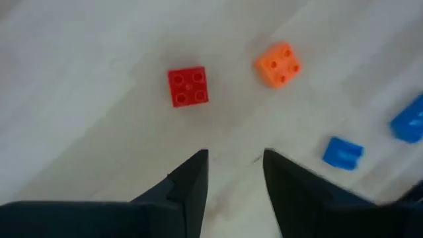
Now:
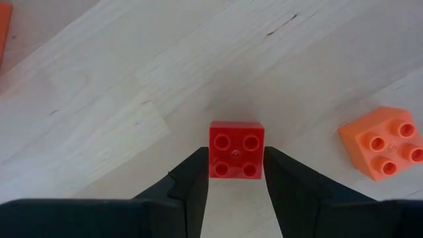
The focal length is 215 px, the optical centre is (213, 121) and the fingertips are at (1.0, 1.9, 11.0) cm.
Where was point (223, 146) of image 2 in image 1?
[179, 82]
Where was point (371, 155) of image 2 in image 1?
[271, 73]
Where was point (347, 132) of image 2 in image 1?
[257, 62]
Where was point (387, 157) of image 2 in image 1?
[280, 72]
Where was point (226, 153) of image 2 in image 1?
[182, 87]
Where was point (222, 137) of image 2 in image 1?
[177, 76]
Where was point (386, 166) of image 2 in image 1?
[281, 78]
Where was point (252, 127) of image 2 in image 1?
[196, 67]
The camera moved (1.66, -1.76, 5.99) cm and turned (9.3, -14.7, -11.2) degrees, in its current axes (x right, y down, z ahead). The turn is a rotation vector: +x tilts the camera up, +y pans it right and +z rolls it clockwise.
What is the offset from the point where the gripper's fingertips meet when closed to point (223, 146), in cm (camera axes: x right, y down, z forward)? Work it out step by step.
Same point in image 1: (179, 82)
Lens distortion: small
With the camera's turn undone = (179, 82) rotated by (-9.3, 14.7, 11.2) degrees = (239, 117)
Shift in y = 117 - 146 = -29 px
Pixels from centre = 117 - 121 = -4 px
Depth = (focal length · move down - pixels from centre · move ahead) / shift = (215 · (-1.76) - (-4) · 5.99) / (-29) = (-378.4 - (-23.96)) / (-29) = -354.44 / (-29) = 12.2 cm
Right of the camera = (x - centre x) · depth / focal length = (223 - 213) · 12.2 / 215 = 0.6 cm
Down from the camera = (y - centre y) · depth / focal length = (146 - 121) · 12.2 / 215 = 1.4 cm
From the fingertips = (right, down, depth) - fingertips = (0.6, 1.4, 12.2) - (1.0, 1.9, 11.0) = (-0.4, -0.5, 1.2) cm
Between the fingers? maybe
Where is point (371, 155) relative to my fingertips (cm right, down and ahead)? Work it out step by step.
Same point in image 1: (271, 73)
Lens distortion: small
With the camera's turn undone = (271, 73) rotated by (-9.3, 14.7, 11.2) degrees = (340, 124)
Shift in x = 340 - 371 = -31 px
Pixels from centre = 340 - 213 = 127 px
Depth = (focal length · move right - pixels from centre · move ahead) / shift = (215 · 1.66 - 127 · 5.99) / (-31) = (356.9 - 760.73) / (-31) = -403.83 / (-31) = 13.0 cm
Right of the camera ≈ 9.7 cm
Down from the camera ≈ 2.0 cm
From the fingertips = (right, down, depth) - fingertips = (9.7, 2.0, 13.0) - (1.0, 1.9, 11.0) = (8.7, 0.1, 2.0) cm
Between the fingers? no
